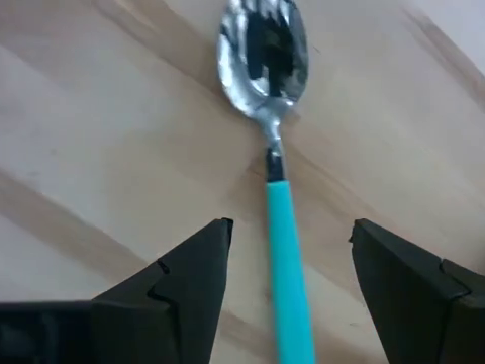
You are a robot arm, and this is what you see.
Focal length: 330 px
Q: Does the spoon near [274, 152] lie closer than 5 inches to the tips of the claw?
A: yes
